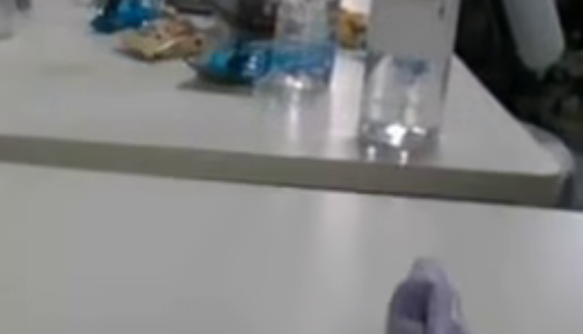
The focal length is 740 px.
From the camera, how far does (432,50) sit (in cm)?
55.5

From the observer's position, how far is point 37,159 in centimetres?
55.3

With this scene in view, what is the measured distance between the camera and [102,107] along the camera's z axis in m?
0.624

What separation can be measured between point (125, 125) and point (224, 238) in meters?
0.192

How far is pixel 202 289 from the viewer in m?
0.380

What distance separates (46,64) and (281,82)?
0.216 m

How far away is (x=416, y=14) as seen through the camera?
0.546 meters

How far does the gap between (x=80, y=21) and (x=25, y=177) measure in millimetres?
459

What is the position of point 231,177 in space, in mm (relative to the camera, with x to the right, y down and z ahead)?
(-41, 8, 552)

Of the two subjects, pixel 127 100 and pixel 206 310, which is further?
pixel 127 100

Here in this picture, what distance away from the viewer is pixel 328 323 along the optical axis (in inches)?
14.00

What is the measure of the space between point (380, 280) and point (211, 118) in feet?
0.869

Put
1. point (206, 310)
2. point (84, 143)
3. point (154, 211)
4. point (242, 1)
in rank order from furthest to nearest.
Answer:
point (242, 1) → point (84, 143) → point (154, 211) → point (206, 310)

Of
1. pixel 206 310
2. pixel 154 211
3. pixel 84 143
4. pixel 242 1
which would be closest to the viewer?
pixel 206 310

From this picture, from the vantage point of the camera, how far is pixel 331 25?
714 millimetres

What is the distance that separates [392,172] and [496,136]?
0.126 metres

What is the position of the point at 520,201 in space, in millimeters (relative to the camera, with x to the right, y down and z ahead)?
(174, 26, 543)

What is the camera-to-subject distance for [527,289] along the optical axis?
15.46 inches

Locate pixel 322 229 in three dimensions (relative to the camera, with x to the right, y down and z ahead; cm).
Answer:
(1.9, 3.7, 44.6)

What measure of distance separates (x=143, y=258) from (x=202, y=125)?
0.210m

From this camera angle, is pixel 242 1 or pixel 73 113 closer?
pixel 73 113

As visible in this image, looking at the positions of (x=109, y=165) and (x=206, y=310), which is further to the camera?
(x=109, y=165)

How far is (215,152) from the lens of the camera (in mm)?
549
